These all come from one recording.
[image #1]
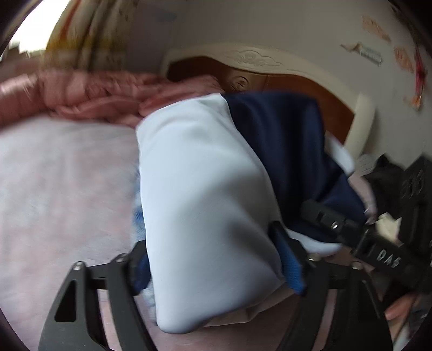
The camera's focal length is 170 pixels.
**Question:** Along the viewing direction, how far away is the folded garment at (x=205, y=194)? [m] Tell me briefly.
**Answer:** Somewhere near 0.078 metres.

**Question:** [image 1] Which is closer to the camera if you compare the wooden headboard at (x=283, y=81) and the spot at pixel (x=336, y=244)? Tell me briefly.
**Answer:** The spot at pixel (x=336, y=244) is the nearer one.

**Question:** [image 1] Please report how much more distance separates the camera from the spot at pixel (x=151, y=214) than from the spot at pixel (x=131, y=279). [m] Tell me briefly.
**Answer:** 0.026 metres behind.

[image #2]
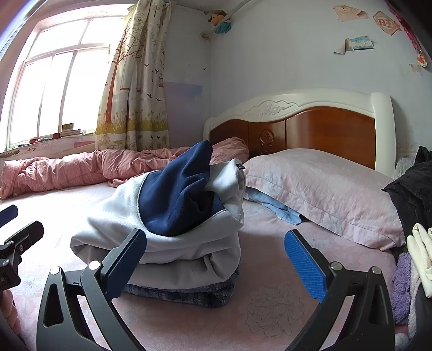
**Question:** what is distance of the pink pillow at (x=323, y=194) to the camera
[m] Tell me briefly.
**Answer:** That's 0.323 metres.

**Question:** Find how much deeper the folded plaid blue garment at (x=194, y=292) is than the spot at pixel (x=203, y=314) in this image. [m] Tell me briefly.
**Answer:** 0.021 metres farther.

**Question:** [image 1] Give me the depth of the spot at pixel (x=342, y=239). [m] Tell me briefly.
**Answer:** I'd estimate 0.096 metres.

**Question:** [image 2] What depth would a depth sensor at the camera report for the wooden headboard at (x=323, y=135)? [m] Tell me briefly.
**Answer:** The wooden headboard at (x=323, y=135) sits about 0.636 metres away.

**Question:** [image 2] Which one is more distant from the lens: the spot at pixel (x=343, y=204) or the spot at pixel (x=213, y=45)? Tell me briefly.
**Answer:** The spot at pixel (x=213, y=45) lies farther out.

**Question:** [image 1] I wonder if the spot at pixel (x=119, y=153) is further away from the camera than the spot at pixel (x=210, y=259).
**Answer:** yes

